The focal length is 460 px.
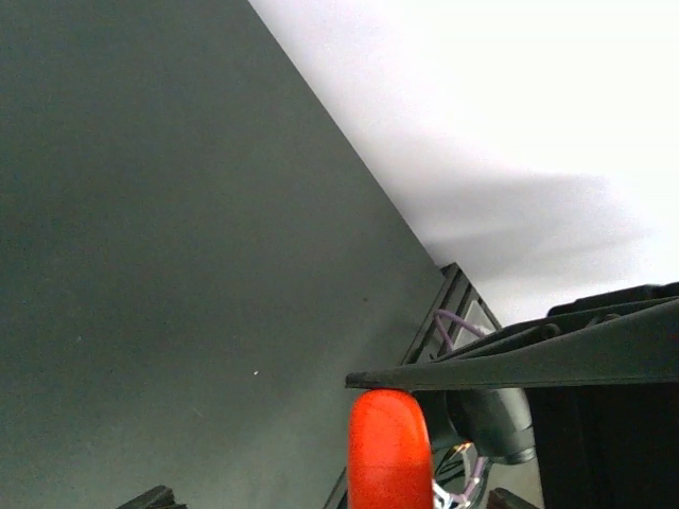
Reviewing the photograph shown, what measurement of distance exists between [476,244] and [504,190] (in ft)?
0.322

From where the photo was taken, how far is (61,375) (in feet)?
0.924

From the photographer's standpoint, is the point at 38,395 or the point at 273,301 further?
the point at 273,301

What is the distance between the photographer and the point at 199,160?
1.462 ft

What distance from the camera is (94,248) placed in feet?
1.091

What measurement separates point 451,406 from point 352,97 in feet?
1.582

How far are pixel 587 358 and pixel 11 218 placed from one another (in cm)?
33.9

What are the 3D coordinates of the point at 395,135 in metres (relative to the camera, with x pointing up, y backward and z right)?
(0.182, -0.707, 0.084)

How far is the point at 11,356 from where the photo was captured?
0.267 meters

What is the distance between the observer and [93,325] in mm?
309

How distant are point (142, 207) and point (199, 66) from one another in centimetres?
21.3

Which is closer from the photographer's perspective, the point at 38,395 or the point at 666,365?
the point at 666,365

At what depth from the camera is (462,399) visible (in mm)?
412

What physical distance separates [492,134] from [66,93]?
517mm

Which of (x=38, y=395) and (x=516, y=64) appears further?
(x=516, y=64)

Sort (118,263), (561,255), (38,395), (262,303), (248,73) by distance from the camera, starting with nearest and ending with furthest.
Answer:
(38,395) < (118,263) < (262,303) < (248,73) < (561,255)

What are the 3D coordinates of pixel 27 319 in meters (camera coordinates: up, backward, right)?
(-0.041, -0.282, -0.195)

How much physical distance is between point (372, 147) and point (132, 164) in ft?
1.388

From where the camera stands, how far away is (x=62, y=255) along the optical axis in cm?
31.4

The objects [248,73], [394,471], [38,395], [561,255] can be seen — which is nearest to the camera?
[394,471]

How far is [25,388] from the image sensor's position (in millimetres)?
266

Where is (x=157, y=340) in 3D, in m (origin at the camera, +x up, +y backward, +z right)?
(-0.064, -0.336, -0.134)

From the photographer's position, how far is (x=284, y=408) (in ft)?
1.283
